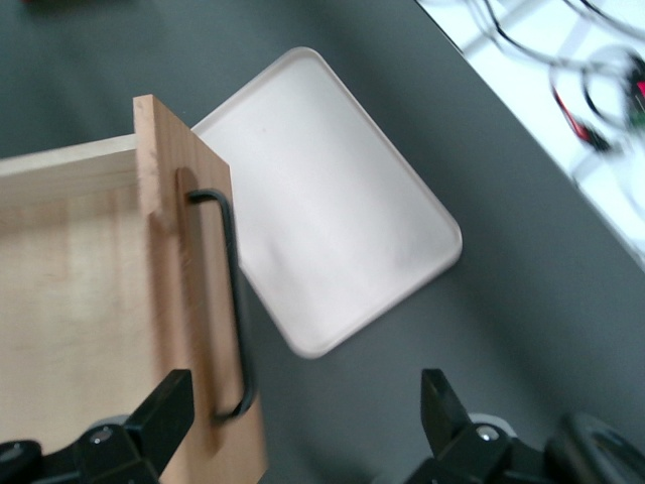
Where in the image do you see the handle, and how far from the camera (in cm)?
(238, 303), 24.5 centimetres

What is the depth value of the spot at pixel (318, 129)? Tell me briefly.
It's 56.9 centimetres away.

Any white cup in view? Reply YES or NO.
NO

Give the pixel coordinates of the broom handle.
The camera can't see the broom handle from here.

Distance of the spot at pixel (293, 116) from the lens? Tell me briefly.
Estimated at 57.8 centimetres.

